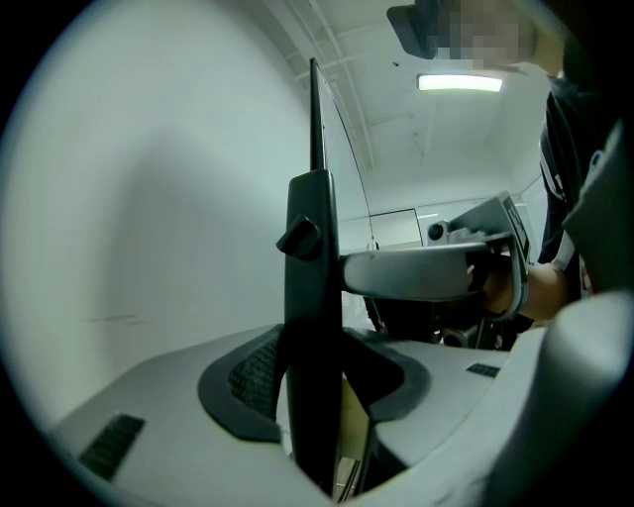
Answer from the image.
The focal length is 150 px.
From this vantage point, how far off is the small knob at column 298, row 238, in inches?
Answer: approximately 4 inches
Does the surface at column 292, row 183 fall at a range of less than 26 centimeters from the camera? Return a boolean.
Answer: true
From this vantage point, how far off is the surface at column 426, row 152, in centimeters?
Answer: approximately 212 centimeters
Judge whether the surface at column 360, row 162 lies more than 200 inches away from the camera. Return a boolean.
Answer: false
